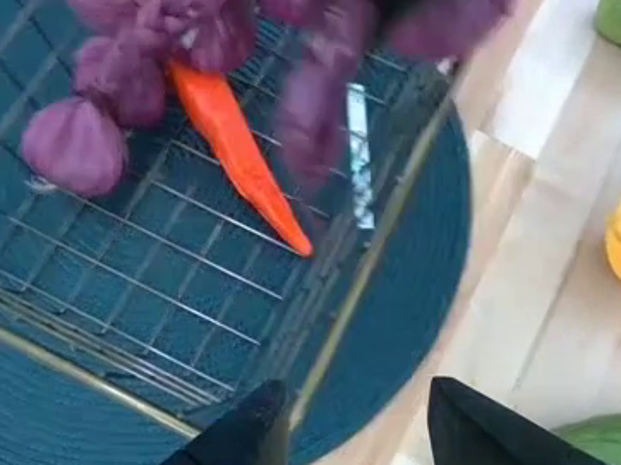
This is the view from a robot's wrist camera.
1. Is the grapes @ 124,71 sitting left or right of the fingertips? Return JSON.
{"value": "left"}
2. After going 350 millimetres forward, am I still short of the grapes @ 124,71? Return JSON.
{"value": false}
